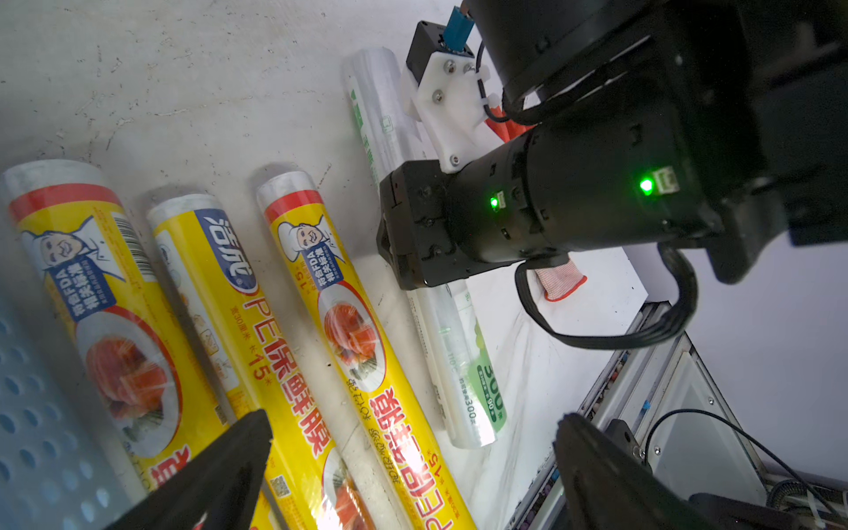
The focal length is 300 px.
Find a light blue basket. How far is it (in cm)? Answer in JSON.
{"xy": [72, 501], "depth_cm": 12.6}
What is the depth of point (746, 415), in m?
0.436
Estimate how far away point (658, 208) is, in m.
0.095
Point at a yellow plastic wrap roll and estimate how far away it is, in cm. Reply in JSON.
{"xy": [316, 258], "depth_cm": 19.3}
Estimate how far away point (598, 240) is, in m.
0.117
